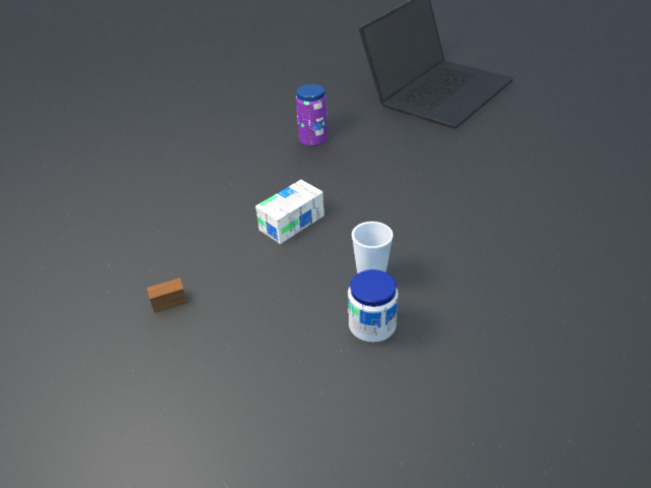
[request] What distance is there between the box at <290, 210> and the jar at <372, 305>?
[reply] About 13.3 in.
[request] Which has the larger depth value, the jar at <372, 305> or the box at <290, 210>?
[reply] The box.
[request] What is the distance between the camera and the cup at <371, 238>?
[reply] About 42.7 in.
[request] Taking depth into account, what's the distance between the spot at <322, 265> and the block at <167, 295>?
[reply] About 12.2 in.
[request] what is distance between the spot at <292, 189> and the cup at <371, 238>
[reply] About 9.7 in.
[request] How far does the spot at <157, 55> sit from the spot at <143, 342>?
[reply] About 53.3 in.
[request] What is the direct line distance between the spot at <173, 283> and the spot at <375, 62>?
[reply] About 35.6 in.
